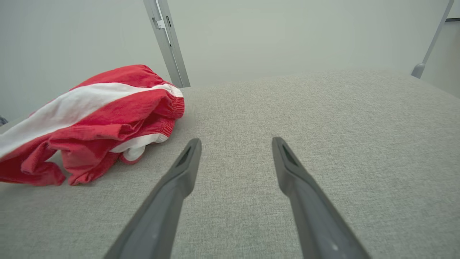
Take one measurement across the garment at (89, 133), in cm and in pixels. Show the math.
Actual size ≈ 10.3 cm
Endpoints: (71, 89), (105, 172)
Apparent size = √((105 − 71)² + (172 − 89)²) = 90 px
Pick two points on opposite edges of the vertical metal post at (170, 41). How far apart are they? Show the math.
Actual size ≈ 7.5 cm
Endpoints: (158, 45), (177, 40)
Apparent size = √((177 − 158)² + (45 − 40)²) = 20 px
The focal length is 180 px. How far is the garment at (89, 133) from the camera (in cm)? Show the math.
Distance from the camera = focal length × actual size / apparent size = 180 × 10.3 / 90 = 20.6 cm
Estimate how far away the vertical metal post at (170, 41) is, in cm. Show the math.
Distance from the camera = focal length × actual size / apparent size = 180 × 7.5 / 20 = 67.5 cm
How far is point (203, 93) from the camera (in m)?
0.37
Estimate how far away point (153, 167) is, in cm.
21.7
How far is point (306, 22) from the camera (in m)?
0.60
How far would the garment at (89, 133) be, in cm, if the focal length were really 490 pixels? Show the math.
Distance from the camera = focal length × actual size / apparent size = 490 × 10.3 / 90 = 56.1 cm
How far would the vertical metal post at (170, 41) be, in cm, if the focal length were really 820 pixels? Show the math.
Distance from the camera = focal length × actual size / apparent size = 820 × 7.5 / 20 = 307.5 cm
